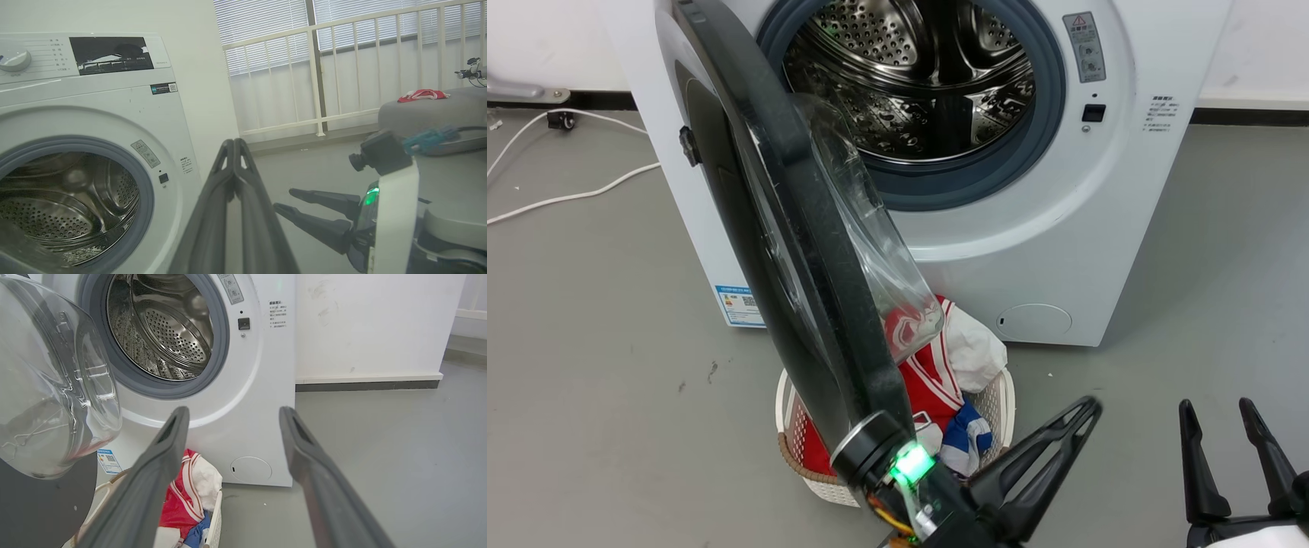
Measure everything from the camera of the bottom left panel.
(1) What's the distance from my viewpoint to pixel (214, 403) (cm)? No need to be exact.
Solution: Around 55 cm
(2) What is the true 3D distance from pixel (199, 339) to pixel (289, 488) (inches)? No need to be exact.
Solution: Around 24 in
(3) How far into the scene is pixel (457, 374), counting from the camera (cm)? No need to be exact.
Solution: Around 113 cm
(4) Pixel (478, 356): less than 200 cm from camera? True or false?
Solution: True
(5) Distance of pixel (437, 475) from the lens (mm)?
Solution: Around 685 mm
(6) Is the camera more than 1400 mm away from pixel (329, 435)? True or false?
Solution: False
